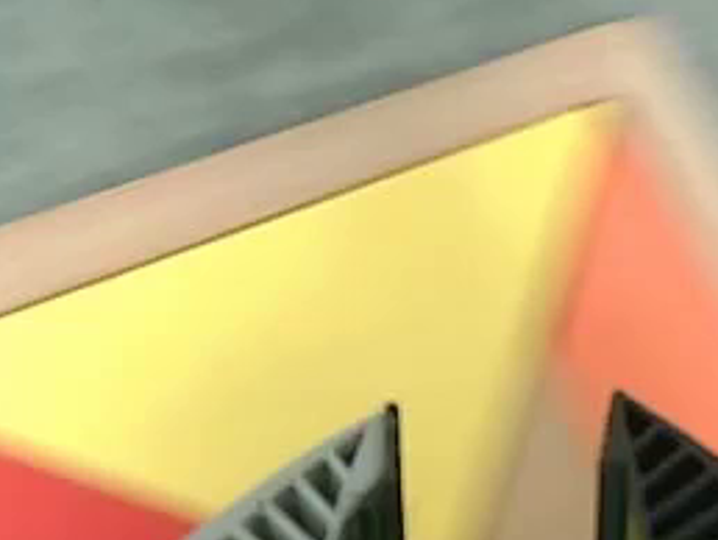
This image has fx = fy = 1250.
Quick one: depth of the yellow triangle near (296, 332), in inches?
Somewhere near 6.0 inches.
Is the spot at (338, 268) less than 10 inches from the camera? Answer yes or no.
yes
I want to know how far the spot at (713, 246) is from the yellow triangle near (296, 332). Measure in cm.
Close to 5.6 centimetres.
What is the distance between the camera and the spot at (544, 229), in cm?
Estimated at 15.9 centimetres.
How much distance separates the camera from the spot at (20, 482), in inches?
That's 5.7 inches.
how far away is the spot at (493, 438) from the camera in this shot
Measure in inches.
Around 5.9 inches.
